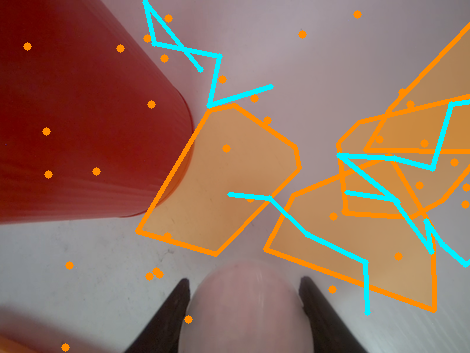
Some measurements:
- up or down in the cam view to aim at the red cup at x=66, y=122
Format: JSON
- {"answer": "up"}
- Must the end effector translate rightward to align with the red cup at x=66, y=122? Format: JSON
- {"answer": false}
